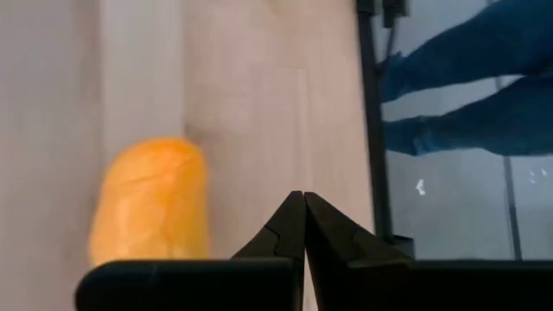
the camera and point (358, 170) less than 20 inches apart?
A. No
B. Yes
B. Yes

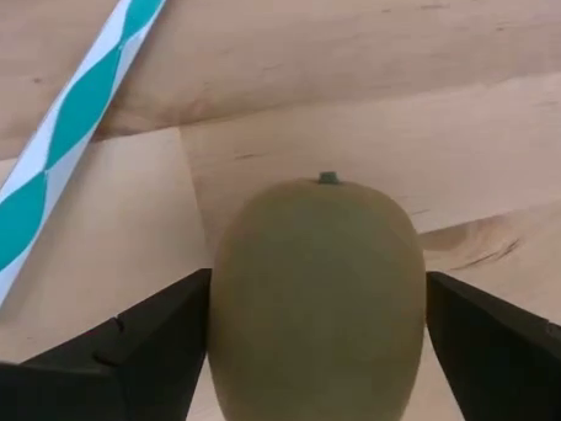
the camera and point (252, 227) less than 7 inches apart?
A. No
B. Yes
B. Yes

